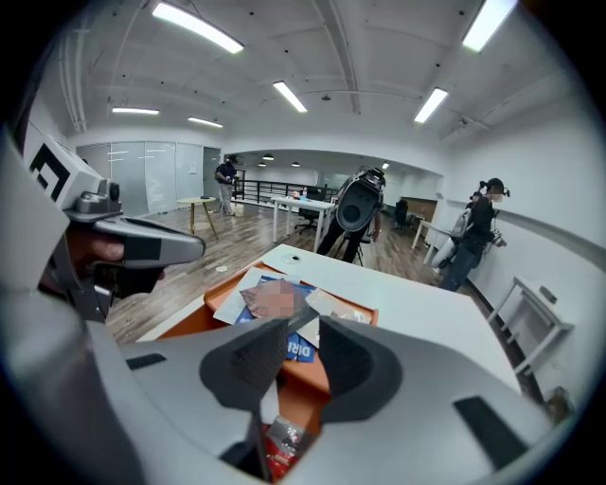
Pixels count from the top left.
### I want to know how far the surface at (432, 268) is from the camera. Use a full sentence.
The camera is separated from the surface at (432, 268) by 2180 mm.

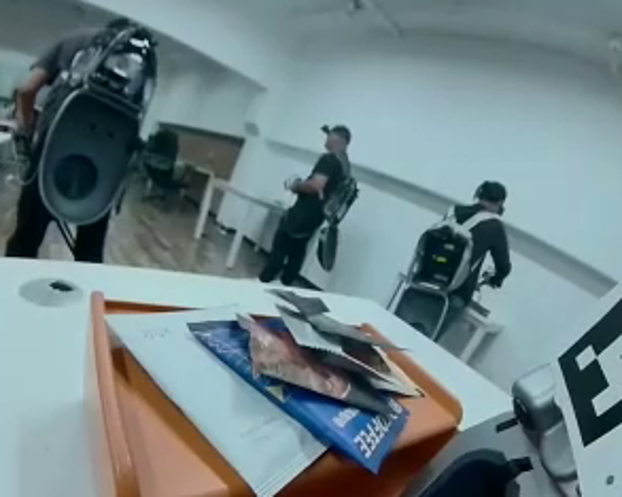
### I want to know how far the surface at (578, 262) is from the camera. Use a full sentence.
The camera is separated from the surface at (578, 262) by 1940 mm.

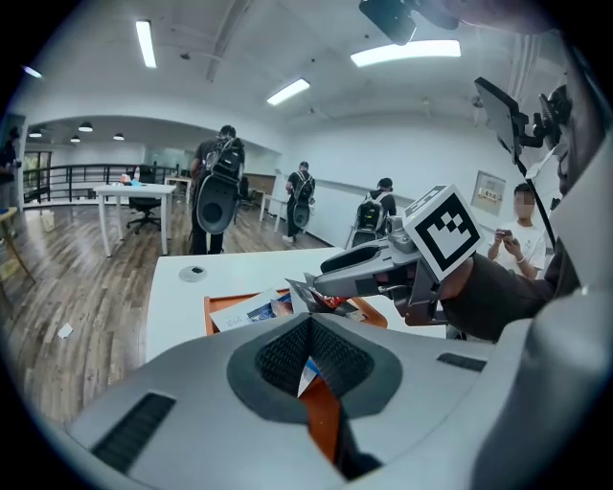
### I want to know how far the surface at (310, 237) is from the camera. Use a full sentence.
The camera is separated from the surface at (310, 237) by 3548 mm.

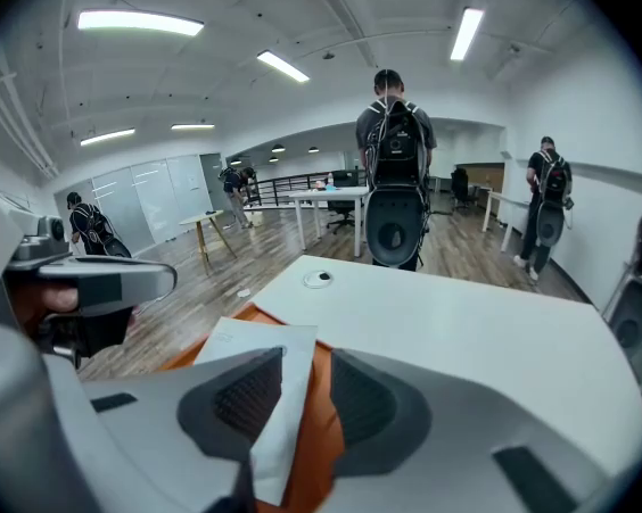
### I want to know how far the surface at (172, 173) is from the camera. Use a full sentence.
The camera is separated from the surface at (172, 173) by 3588 mm.

